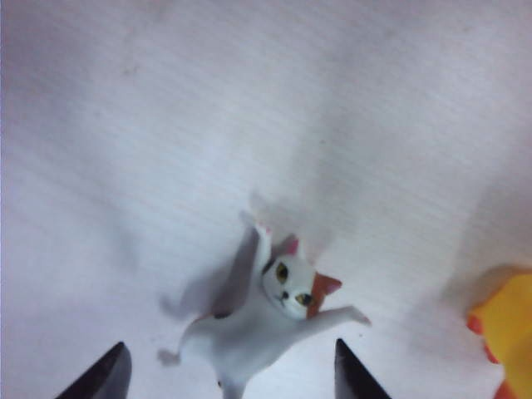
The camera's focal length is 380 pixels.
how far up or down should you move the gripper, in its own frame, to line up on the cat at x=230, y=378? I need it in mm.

In gripper coordinates, the vertical correction needed to align with the cat at x=230, y=378 is 25mm down.

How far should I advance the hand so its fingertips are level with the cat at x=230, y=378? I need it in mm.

The gripper's remaining advance to be level with the cat at x=230, y=378 is 7mm.

